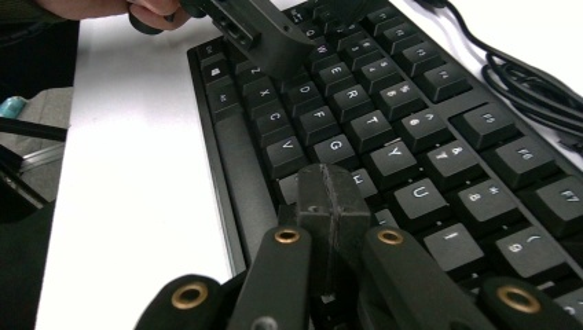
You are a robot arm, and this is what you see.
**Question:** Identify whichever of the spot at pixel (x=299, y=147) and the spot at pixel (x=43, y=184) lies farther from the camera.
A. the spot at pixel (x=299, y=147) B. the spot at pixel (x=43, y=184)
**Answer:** B

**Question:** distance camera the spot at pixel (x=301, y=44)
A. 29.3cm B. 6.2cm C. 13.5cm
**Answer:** C

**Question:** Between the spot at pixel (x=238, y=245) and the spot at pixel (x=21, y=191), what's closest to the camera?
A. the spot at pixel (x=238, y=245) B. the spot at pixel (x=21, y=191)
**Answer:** A

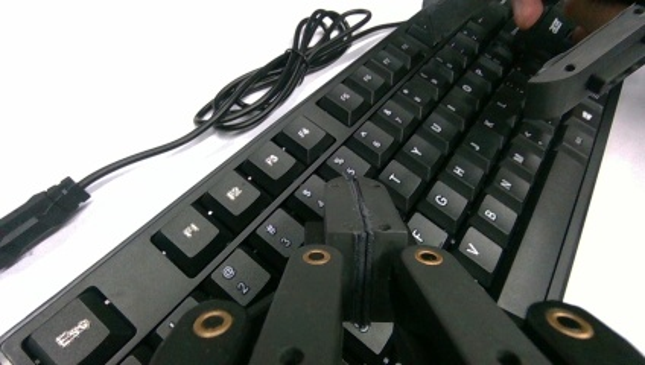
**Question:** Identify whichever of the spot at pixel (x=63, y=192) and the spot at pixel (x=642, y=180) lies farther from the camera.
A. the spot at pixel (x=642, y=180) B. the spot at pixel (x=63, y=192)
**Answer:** A

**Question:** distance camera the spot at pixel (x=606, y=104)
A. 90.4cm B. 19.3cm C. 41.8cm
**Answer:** B

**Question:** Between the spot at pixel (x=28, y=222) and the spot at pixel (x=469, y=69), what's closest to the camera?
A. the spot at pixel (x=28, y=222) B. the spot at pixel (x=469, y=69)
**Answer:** A

